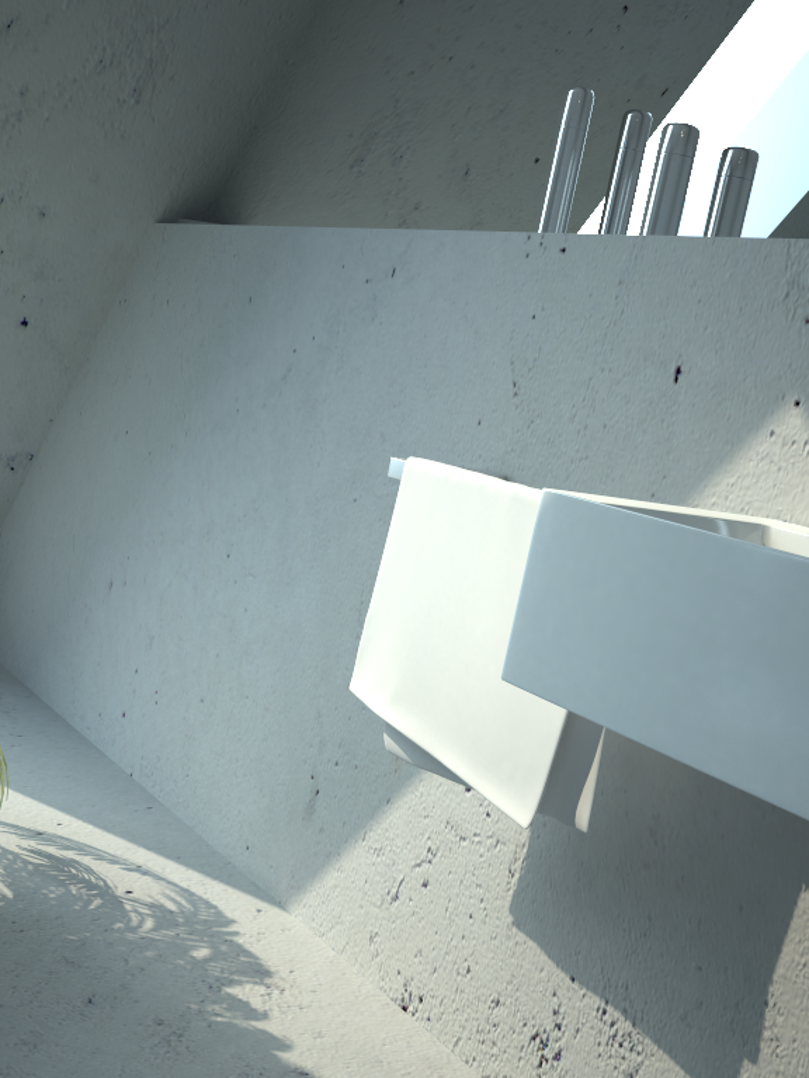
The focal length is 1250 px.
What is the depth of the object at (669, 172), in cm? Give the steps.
Edge pixels: (682, 123), (658, 235)
Actual size ≈ 16.0 cm
Size in pixels = √((682 - 658)² + (235 - 123)²) = 115 px
Distance from the camera = focal length × actual size / size in pixels = 1250 × 16.0 / 115 = 173.9 cm
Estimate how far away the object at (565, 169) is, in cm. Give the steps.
Edge pixels: (582, 88), (551, 232)
Actual size ≈ 22.5 cm
Size in pixels = √((582 - 551)² + (232 - 88)²) = 147 px
Distance from the camera = focal length × actual size / size in pixels = 1250 × 22.5 / 147 = 191.3 cm
